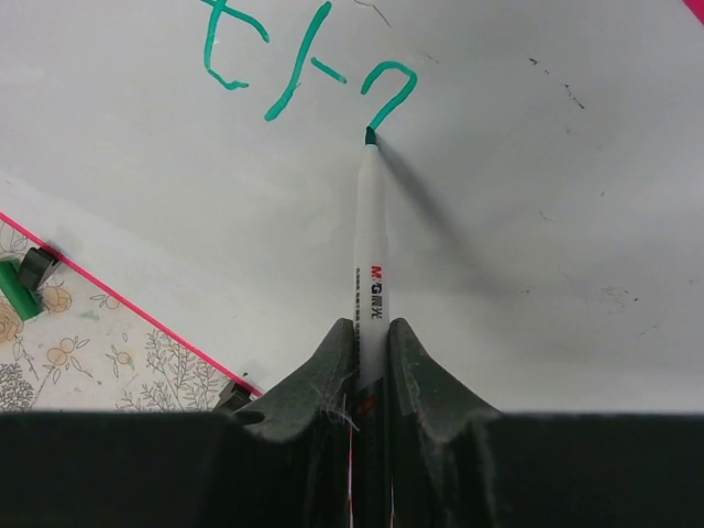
Query: how far away is the spot at pixel column 416, row 174 from the camera in this shot
Measure in cm. Reply in plain English.
Result: Around 15.5 centimeters.
Query: how far away is the spot at pixel column 243, row 201 from the camera in this shot
Measure in cm. Reply in plain English.
Result: Around 19.9 centimeters.
Query: how far away is the spot at pixel column 639, row 45 from the camera in this shot
Measure in cm. Reply in plain English.
Result: Around 10.7 centimeters.
Query: how far away is the spot at pixel column 275, row 143 from the camera in this shot
Measure in cm. Reply in plain English.
Result: Around 17.1 centimeters.
